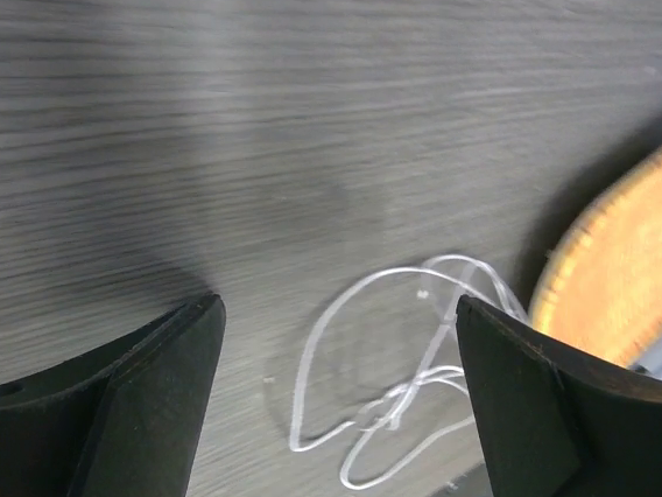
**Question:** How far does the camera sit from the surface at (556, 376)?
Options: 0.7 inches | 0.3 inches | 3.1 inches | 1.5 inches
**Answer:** 3.1 inches

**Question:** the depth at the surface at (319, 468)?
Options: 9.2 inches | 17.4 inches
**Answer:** 9.2 inches

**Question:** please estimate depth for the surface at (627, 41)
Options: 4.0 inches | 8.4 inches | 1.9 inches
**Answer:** 8.4 inches

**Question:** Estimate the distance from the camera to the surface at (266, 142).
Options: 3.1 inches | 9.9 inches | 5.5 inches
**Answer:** 5.5 inches

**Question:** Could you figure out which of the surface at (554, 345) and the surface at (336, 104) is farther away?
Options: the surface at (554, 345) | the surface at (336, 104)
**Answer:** the surface at (336, 104)

